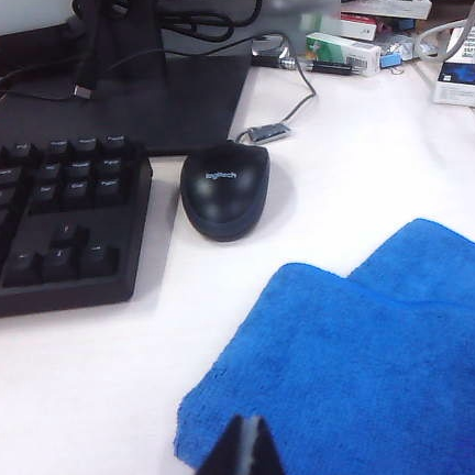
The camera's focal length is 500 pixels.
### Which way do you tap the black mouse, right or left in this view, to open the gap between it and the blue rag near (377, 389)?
left

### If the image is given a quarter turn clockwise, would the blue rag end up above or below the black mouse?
below

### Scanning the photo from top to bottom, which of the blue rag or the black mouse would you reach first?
the black mouse

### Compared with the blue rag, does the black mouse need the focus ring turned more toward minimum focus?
no

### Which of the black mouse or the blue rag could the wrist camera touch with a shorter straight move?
the blue rag

